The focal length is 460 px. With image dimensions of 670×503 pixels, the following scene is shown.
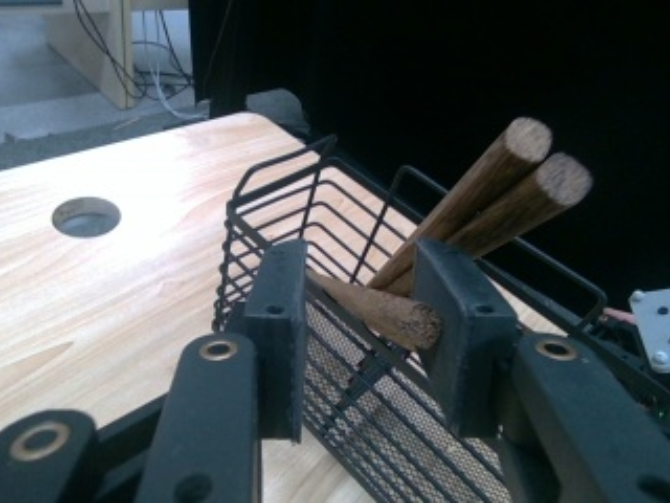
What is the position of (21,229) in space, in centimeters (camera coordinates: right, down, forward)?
(-23.3, -1.6, 32.6)

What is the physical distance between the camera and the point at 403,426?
292mm

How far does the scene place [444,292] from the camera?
8.2 cm

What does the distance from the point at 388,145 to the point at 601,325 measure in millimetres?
1119

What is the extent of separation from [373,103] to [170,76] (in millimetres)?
932

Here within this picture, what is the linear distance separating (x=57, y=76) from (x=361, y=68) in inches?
44.44

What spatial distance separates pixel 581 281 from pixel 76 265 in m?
0.314

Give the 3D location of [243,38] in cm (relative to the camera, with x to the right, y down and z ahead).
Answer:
(-27.2, -63.2, 133.5)

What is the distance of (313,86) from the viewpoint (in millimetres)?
1513

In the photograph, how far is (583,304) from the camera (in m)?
1.094

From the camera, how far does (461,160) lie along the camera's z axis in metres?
1.224

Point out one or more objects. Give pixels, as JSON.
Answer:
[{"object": "basket", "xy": [289, 200]}]

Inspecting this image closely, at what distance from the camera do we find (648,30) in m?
0.873

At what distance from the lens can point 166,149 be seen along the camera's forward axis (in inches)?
17.43

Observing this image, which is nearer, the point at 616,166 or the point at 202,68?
the point at 616,166

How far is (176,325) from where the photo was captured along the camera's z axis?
0.303m

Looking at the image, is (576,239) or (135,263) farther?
(576,239)

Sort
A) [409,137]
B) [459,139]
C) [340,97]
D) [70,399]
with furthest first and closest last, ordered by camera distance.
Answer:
[340,97] > [409,137] > [459,139] > [70,399]
